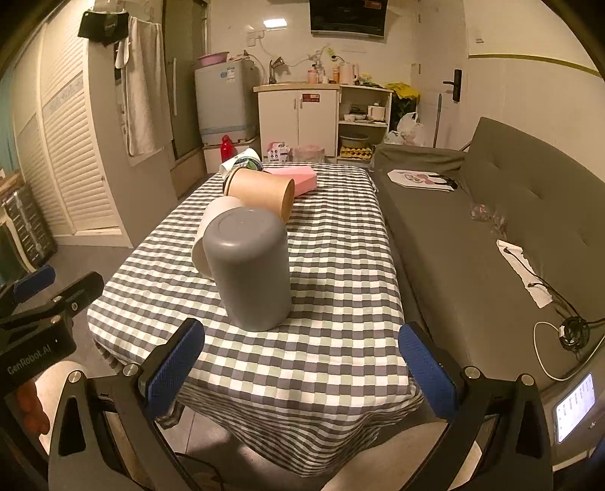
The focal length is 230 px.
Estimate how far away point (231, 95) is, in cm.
161.7
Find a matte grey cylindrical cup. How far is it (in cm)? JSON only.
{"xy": [250, 272], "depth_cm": 16.7}
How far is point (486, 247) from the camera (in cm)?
64.1
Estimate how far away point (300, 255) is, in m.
0.30
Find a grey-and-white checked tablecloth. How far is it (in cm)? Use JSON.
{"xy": [340, 242], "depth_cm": 32.2}
